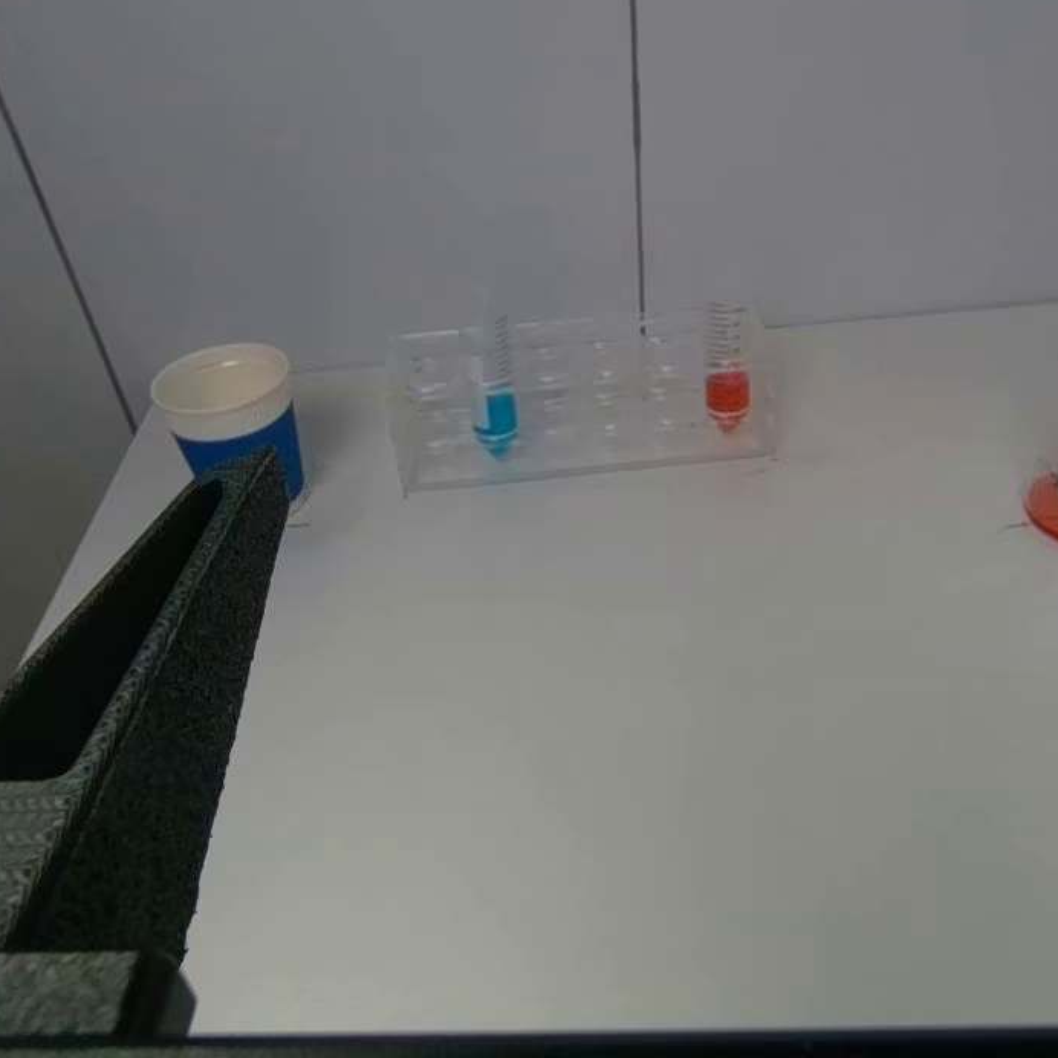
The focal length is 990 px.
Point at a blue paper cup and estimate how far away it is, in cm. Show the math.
Pixel: (220, 390)
Opposite edges: (177, 439), (295, 422)
Size in the image = sqrt((295 - 177)^2 + (439 - 422)^2) = 119 px
True size ≈ 6.5 cm
Depth = focal length * true size / size in the image = 990 * 6.5 / 119 = 54.1 cm
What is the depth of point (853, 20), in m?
0.64
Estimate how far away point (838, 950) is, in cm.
38.2
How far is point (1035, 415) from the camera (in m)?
0.67
